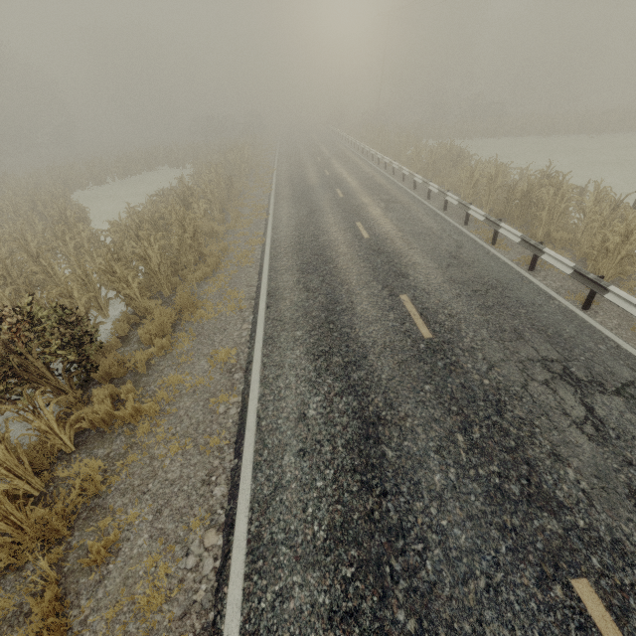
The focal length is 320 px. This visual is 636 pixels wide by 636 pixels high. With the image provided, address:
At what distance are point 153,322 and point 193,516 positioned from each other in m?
4.86

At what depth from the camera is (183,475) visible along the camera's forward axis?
489cm

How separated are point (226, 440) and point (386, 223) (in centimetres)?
1025

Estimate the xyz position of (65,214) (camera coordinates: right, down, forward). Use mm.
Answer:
(-10830, -4447, 13617)

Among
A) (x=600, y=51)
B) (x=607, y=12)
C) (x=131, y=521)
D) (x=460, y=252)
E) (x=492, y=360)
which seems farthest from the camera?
(x=600, y=51)

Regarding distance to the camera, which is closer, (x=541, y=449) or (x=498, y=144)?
(x=541, y=449)

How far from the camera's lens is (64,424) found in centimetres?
560

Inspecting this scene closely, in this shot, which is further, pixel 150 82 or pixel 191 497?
pixel 150 82

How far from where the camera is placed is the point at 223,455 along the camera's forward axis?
200 inches

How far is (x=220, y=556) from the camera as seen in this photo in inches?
155

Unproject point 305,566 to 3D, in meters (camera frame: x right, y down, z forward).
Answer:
(-0.14, 2.85, 3.64)

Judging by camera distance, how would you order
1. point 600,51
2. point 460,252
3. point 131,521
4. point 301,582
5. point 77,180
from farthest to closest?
point 600,51, point 77,180, point 460,252, point 131,521, point 301,582

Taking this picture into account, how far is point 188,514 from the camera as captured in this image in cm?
441

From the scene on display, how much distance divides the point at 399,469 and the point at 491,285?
5.90 meters

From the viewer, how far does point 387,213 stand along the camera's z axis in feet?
44.7

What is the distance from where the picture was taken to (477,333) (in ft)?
21.9

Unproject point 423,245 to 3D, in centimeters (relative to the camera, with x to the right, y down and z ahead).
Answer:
(352, -239, 1056)

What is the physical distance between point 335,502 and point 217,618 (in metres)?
1.72

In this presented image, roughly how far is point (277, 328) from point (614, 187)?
70.6 ft

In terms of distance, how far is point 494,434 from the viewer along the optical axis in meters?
4.72

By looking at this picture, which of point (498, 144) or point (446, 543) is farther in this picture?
point (498, 144)

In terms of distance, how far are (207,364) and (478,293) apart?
22.0 ft
